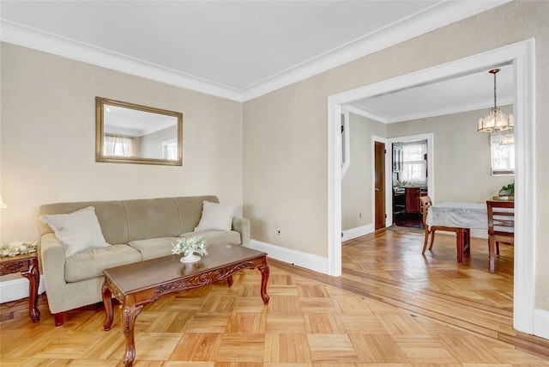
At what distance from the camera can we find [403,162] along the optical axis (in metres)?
8.17

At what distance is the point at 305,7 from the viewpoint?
230 cm

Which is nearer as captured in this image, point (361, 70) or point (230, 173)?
point (361, 70)

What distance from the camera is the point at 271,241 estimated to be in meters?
4.02

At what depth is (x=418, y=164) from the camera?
311 inches

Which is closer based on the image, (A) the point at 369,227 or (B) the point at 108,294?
(B) the point at 108,294

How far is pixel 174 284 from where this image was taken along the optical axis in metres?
1.88

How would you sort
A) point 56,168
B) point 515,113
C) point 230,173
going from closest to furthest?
point 515,113 → point 56,168 → point 230,173

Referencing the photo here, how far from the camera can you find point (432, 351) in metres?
1.78

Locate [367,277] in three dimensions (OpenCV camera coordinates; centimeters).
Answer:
(111, 111, 314)

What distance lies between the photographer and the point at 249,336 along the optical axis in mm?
1979

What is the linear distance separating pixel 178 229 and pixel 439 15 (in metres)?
3.54

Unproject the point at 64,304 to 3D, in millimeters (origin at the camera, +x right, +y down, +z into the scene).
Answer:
(-1682, 970, 2115)

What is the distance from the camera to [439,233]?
18.2ft

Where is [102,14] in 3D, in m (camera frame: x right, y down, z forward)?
(-1.55, -1.52, 2.37)

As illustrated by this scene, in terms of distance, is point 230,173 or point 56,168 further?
point 230,173

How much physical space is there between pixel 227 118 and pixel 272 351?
11.3 feet

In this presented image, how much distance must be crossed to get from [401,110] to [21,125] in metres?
5.99

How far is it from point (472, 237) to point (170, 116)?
581 cm

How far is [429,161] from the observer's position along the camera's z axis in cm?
566

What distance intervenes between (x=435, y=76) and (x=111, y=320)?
3.41m

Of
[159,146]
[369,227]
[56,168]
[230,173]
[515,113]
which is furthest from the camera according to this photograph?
[369,227]

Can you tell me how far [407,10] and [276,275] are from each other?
3.03 meters
